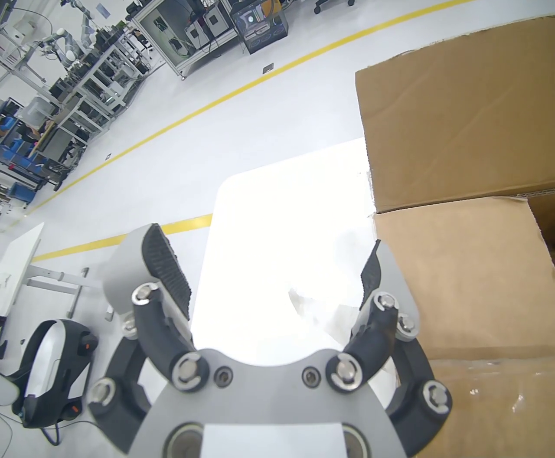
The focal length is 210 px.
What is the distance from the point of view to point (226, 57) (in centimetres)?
245.5

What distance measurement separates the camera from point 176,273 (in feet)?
0.350

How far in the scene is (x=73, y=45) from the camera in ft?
9.903

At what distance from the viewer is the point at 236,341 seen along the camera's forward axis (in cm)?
38.0

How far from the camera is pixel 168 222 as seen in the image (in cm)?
165.5

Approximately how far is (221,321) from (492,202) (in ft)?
1.410

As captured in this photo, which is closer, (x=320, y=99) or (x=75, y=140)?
(x=320, y=99)

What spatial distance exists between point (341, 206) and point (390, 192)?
0.652 ft

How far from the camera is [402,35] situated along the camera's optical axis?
1.341 metres

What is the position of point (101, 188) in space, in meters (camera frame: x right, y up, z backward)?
(-2.205, 0.553, -2.607)

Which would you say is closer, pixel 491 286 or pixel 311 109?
pixel 491 286

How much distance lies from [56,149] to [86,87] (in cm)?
134.9

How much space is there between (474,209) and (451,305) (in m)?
0.083

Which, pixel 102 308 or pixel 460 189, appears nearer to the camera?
pixel 460 189

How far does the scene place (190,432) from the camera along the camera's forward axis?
4.7 centimetres

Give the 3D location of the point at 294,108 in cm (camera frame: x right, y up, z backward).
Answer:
(18.1, 91.6, -152.7)

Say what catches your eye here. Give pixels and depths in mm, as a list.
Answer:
- box (455, 282): 149 mm

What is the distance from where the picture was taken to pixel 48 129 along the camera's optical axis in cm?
348.3
